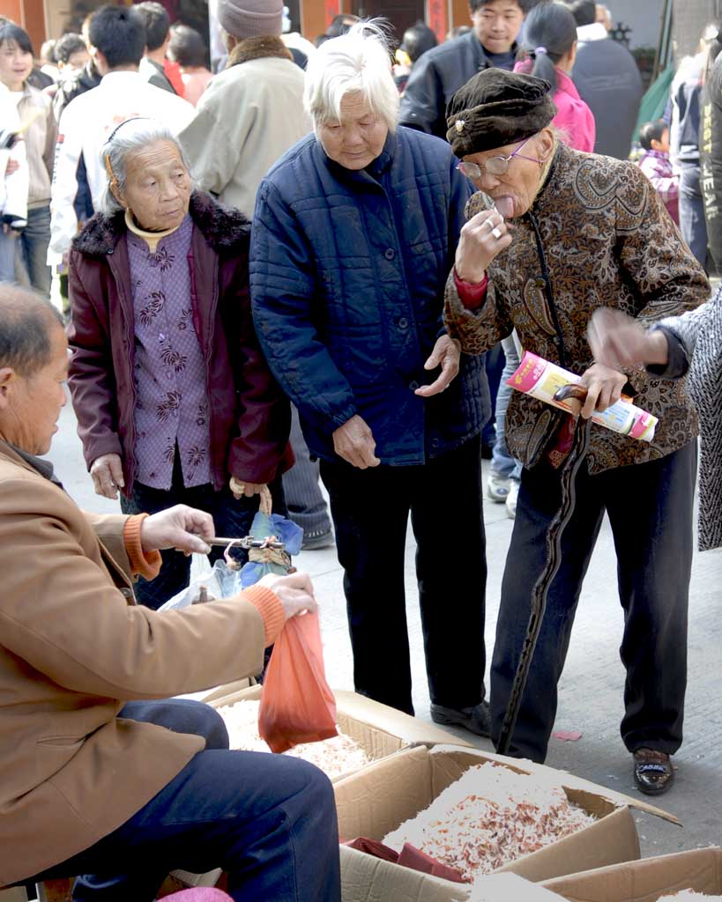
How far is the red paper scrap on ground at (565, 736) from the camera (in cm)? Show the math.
Edge pixels: (552, 734), (582, 737)
Physical size ≈ 8.5 cm
Size in pixels = √((582 − 552)² + (737 − 734)²) = 30 px
Focal length ≈ 1200 px
Distance = focal length × physical size ÷ size in pixels = 1200 × 8.5 ÷ 30 = 340.0 cm
